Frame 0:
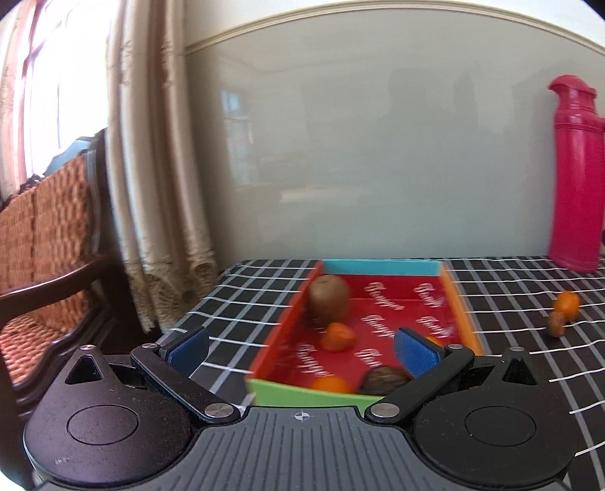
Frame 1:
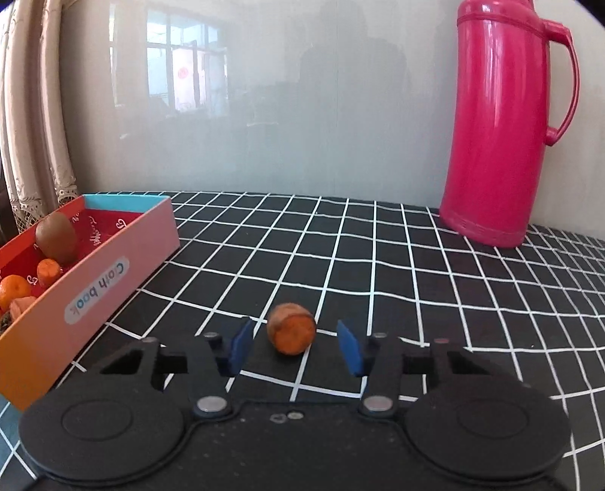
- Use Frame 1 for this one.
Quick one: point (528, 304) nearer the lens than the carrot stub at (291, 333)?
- No
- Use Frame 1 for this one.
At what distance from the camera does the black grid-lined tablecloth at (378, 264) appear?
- About 10.1 in
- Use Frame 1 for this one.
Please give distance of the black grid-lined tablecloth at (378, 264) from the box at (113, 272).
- About 9.1 in
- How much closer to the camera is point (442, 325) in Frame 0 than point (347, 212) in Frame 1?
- 2.1 in
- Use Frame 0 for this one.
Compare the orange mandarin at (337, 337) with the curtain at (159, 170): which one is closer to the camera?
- The orange mandarin
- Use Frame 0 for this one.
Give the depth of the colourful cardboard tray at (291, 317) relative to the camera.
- About 10.5 in
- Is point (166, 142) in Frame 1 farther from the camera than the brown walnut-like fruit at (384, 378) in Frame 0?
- Yes
